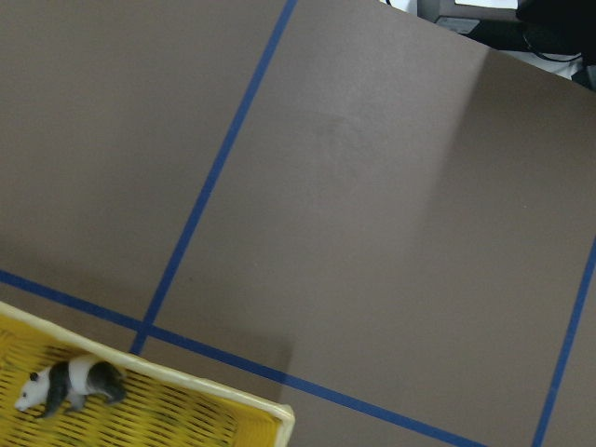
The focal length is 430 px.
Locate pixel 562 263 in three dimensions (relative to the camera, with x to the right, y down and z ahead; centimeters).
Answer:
(27.3, 4.2, 44.3)

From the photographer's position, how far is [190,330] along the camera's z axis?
1.307 ft

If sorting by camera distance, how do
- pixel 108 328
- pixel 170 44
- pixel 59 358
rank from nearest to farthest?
pixel 59 358
pixel 108 328
pixel 170 44

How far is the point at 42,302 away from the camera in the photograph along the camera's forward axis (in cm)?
38.6

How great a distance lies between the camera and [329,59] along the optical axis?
434mm

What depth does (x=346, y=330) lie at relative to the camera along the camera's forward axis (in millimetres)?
414

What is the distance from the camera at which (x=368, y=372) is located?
1.355ft

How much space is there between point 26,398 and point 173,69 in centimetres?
31.9

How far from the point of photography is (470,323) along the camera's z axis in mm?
428

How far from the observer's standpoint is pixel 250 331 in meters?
0.404

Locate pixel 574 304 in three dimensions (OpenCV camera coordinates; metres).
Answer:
(0.284, 0.085, 0.441)

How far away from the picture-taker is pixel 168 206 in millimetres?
405

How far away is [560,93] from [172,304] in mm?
455

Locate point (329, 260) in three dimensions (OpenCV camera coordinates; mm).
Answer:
(30, 37, 418)

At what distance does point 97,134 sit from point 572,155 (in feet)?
1.581

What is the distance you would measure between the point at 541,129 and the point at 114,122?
43.3 centimetres

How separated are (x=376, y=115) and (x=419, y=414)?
0.977ft

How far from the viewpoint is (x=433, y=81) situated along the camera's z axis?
1.456 feet

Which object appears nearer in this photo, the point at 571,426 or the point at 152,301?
the point at 152,301

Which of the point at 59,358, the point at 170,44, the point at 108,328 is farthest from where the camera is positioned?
the point at 170,44

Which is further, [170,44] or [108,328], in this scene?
[170,44]

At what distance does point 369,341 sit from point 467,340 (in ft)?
0.326

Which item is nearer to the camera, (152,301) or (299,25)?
(152,301)
